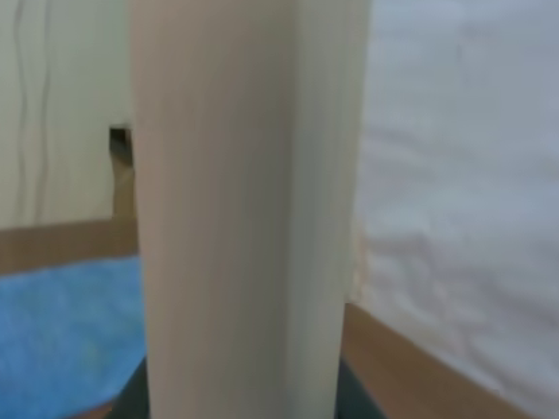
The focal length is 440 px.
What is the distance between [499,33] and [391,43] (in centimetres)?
14.6

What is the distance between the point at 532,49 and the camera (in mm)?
487

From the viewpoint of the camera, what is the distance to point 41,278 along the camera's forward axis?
24.50 inches

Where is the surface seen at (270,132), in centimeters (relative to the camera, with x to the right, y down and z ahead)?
(-0.1, -0.8, 4.7)

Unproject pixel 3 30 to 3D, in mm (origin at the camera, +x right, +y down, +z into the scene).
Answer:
(-948, -616, 1415)

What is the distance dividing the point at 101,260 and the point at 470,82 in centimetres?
58.9

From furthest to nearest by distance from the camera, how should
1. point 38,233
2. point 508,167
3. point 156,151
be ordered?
point 38,233
point 508,167
point 156,151

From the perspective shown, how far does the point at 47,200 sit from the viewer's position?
1.658m

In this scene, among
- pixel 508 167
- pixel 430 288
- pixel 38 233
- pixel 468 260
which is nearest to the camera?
pixel 508 167

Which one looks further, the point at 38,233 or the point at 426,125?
the point at 38,233

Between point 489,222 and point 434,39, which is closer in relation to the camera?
point 489,222

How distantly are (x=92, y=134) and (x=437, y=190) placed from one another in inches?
59.28

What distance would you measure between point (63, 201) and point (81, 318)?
1.330 m

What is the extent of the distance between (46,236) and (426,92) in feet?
2.177

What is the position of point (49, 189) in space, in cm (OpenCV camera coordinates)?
(-90.6, -8.0, 165.2)

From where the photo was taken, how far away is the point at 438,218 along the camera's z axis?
57.5cm

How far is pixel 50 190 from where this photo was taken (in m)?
1.657

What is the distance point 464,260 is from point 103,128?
155.8 cm

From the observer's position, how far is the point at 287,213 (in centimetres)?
5.0

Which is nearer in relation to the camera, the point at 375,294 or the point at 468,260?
the point at 468,260

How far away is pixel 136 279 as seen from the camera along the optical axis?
0.658 m

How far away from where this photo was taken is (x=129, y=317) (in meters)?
0.556

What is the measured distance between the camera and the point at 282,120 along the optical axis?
1.84 inches
